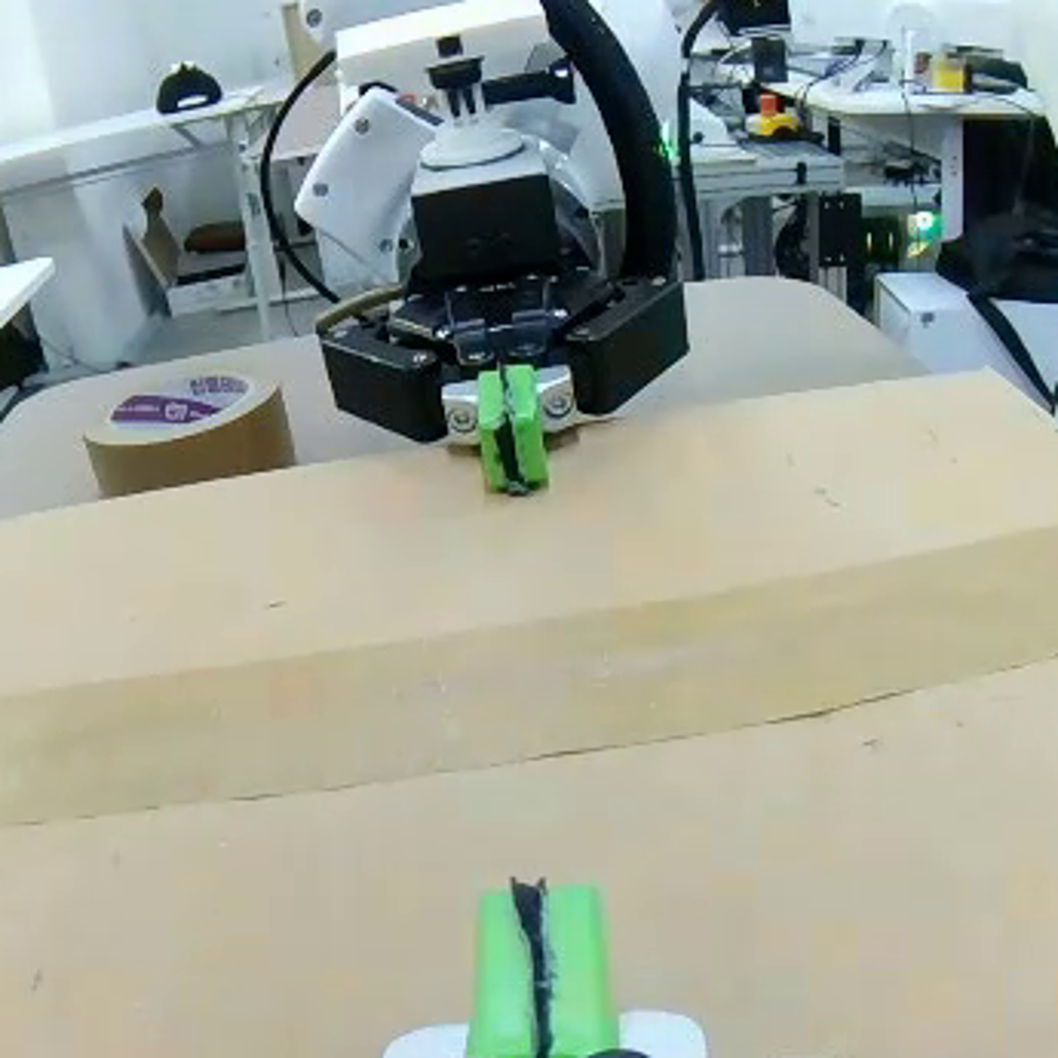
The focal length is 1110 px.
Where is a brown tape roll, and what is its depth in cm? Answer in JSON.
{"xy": [185, 433], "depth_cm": 53.2}
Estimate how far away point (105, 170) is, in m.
3.253
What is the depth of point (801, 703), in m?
0.215
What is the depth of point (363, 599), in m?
0.269
